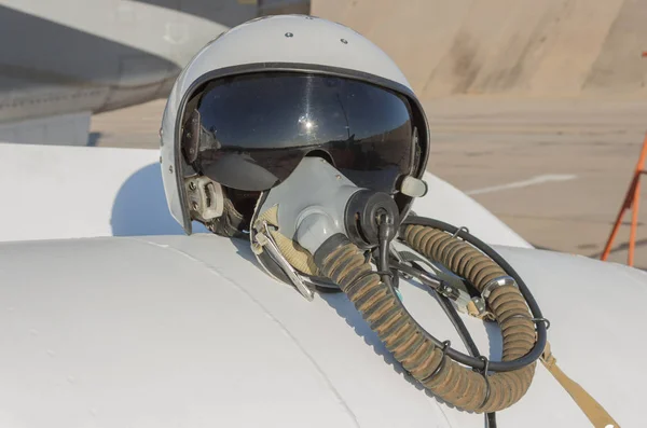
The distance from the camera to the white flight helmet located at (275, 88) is 110 cm.
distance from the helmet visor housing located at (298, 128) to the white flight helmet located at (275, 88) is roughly 5 cm
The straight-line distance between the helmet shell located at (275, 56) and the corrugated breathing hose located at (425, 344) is 33 cm.
